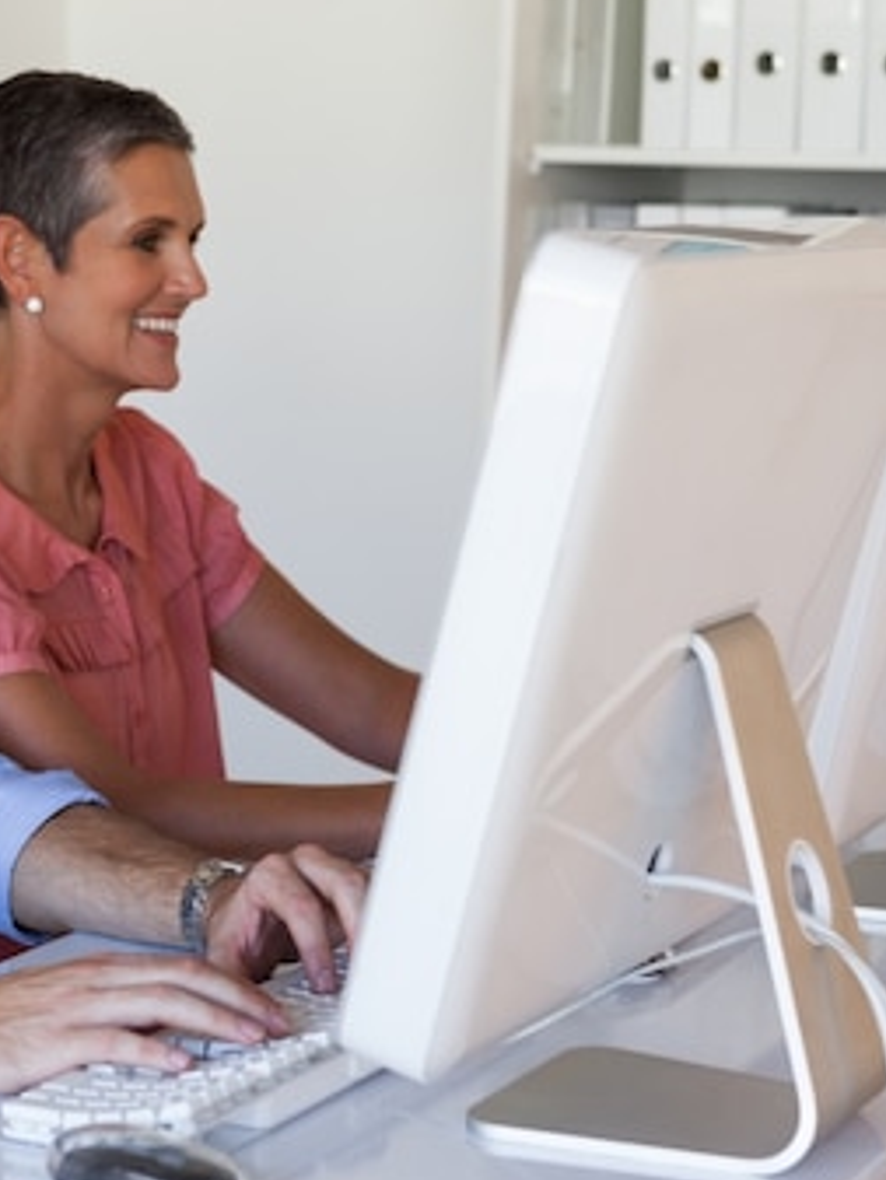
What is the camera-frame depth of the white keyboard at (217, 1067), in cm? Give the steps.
Edges: (16, 1141), (333, 995)
Actual size across the view ≈ 17.0 cm
Size in pixels = √((333 - 16)² + (1141 - 995)²) = 349 px
Focal length ≈ 3090 px
Depth = focal length × actual size / size in pixels = 3090 × 17.0 / 349 = 150.5 cm
